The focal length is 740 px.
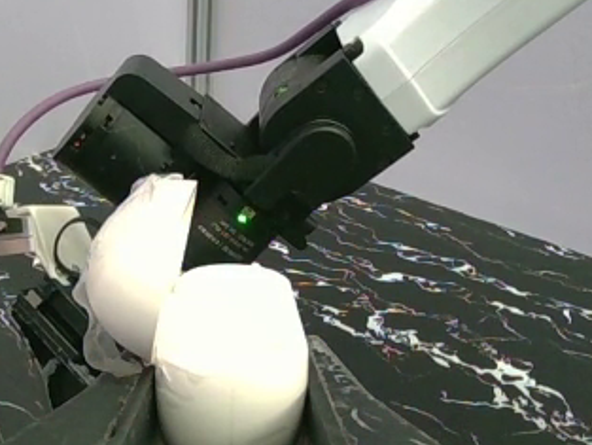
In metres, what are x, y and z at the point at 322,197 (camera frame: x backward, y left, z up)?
(-0.348, -0.012, 0.011)

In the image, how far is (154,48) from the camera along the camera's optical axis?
39.85 inches

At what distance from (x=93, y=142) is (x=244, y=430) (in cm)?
26.7

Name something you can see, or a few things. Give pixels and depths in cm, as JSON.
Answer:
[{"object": "case", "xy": [229, 372], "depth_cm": 10.9}]

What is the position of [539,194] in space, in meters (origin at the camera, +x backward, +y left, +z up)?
(-0.858, -0.274, 0.031)

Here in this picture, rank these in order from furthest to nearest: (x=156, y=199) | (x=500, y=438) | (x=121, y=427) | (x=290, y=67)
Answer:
(x=500, y=438) > (x=290, y=67) > (x=156, y=199) > (x=121, y=427)

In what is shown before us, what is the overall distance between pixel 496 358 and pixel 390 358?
8.9 cm

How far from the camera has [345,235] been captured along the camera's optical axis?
0.78 m

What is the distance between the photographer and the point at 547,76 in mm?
812

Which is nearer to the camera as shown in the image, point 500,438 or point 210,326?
point 210,326

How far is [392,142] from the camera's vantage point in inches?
13.62

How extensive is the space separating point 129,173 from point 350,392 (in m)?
0.27

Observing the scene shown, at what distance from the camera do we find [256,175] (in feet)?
1.15

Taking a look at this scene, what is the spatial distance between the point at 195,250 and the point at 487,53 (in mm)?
164

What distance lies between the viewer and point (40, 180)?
2.712 ft

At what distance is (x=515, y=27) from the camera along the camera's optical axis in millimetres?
334

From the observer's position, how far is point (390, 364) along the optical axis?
0.59 metres

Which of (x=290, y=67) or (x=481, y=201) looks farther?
(x=481, y=201)
